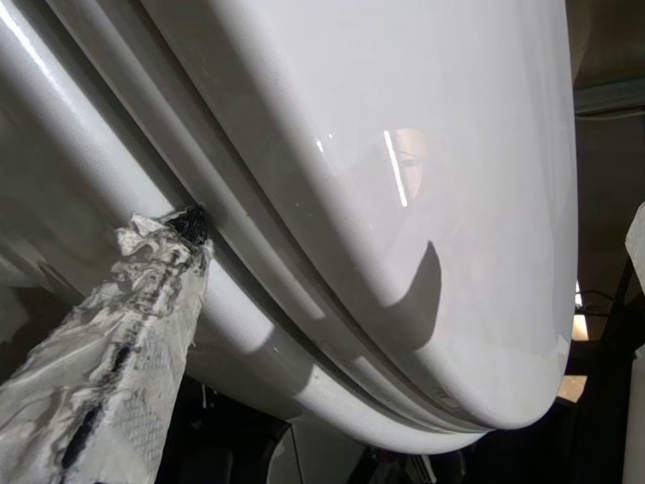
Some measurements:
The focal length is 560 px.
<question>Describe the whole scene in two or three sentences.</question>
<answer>A large, shiny white object with rounded edges and long parallel grooves fills most of the view. A finger wrapped in worn, pale tape with a dark tip reaches in from the lower left and meets it. The background is dark and cluttered, with a few bright spots on the right.</answer>
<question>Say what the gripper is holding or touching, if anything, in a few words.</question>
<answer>Touching a glossy white curved surface</answer>
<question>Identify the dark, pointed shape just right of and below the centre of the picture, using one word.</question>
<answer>Shadow</answer>
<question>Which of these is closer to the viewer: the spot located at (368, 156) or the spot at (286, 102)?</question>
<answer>the spot at (286, 102)</answer>
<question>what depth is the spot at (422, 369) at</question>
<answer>It's 16.0 centimeters away.</answer>
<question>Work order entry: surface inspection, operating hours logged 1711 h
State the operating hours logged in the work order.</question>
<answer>1711 h</answer>
